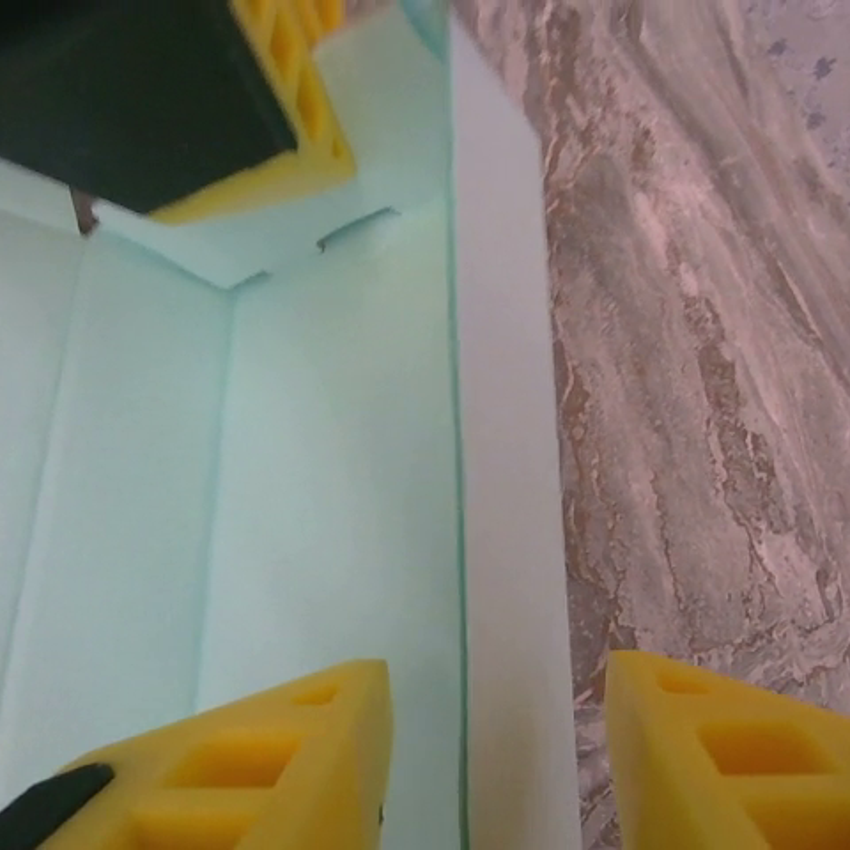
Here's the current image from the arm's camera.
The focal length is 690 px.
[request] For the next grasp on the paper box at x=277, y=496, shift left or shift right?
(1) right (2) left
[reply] (2) left
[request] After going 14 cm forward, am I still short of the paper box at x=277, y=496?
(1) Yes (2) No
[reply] (2) No
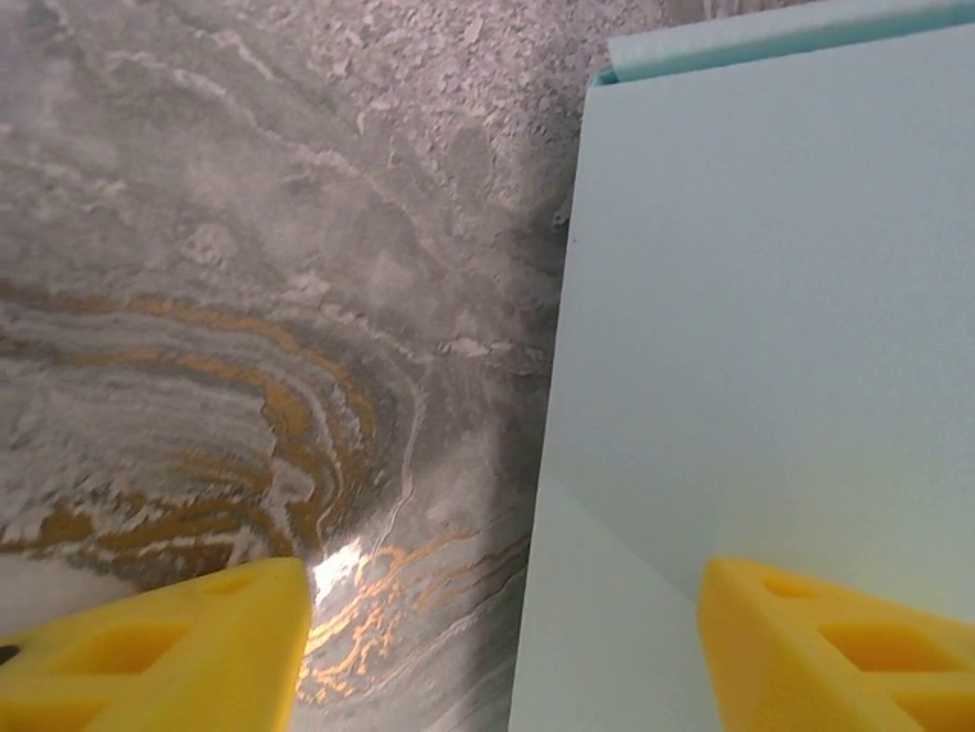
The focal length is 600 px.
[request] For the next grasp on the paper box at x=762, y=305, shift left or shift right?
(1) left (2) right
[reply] (2) right
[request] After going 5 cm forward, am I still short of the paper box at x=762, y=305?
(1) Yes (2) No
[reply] (2) No
